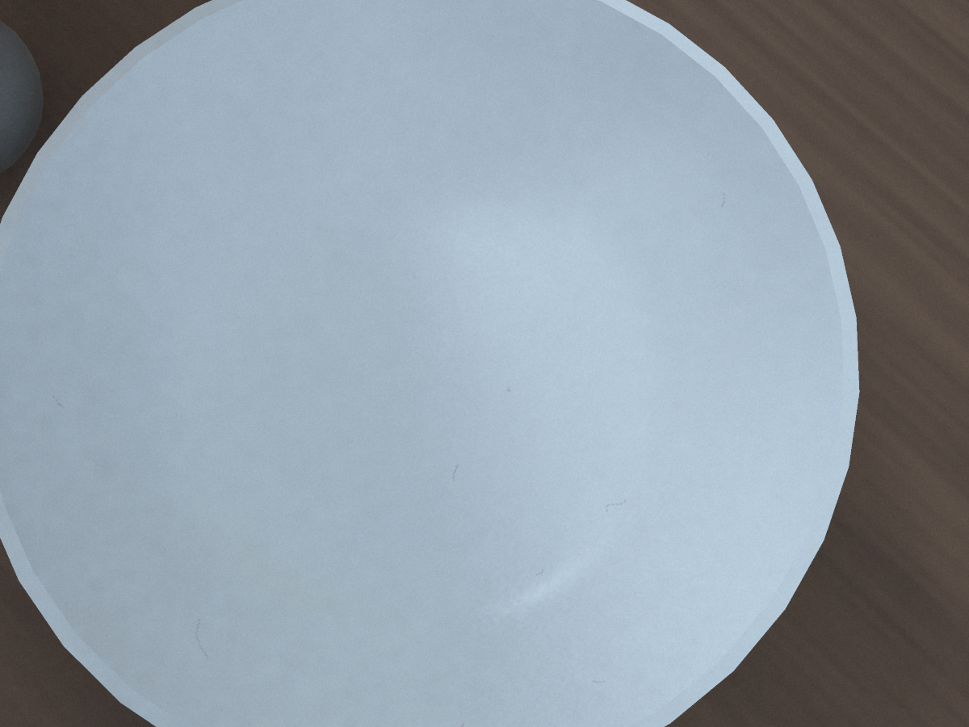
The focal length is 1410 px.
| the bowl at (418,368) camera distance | 306 millimeters |
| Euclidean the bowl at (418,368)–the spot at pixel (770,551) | 86 millimeters |
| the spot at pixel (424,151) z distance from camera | 316 millimeters |
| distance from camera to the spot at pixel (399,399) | 304 millimeters |
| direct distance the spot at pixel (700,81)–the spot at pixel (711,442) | 75 millimeters |
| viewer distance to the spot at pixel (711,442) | 291 millimeters |
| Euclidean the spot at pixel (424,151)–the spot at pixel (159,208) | 60 millimeters |
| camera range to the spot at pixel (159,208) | 301 millimeters |
